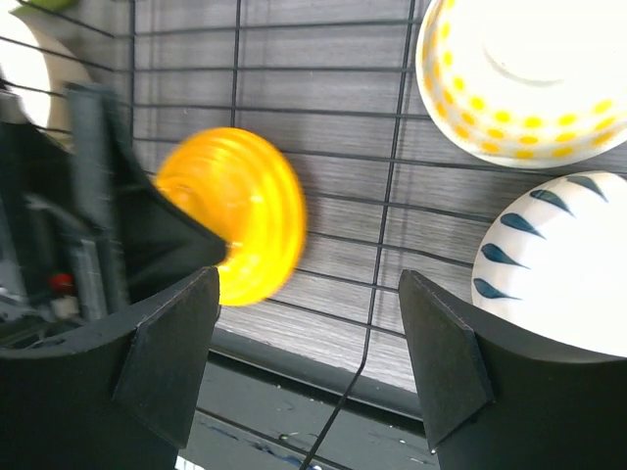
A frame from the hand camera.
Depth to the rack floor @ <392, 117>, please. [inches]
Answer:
9.7 inches
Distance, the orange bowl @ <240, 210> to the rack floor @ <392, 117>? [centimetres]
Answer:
11.3 centimetres
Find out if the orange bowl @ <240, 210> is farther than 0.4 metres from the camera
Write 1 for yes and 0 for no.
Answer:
0
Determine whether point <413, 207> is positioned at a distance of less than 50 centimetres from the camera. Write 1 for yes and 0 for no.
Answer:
1
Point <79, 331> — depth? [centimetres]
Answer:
8.5 centimetres
